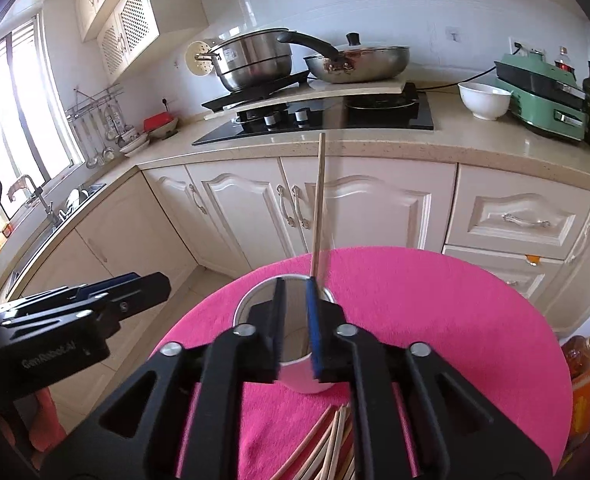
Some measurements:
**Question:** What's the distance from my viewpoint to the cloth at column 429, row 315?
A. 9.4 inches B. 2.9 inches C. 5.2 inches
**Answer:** A. 9.4 inches

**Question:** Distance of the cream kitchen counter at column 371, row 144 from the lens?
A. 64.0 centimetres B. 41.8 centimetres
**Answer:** B. 41.8 centimetres

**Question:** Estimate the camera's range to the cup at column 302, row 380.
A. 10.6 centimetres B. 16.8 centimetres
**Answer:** B. 16.8 centimetres

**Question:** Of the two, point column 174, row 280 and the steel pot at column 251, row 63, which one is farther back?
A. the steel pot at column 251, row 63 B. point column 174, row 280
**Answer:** B. point column 174, row 280

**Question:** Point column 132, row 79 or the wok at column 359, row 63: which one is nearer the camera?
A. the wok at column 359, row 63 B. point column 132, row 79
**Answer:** A. the wok at column 359, row 63

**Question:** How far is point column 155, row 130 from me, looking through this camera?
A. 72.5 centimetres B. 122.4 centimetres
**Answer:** B. 122.4 centimetres

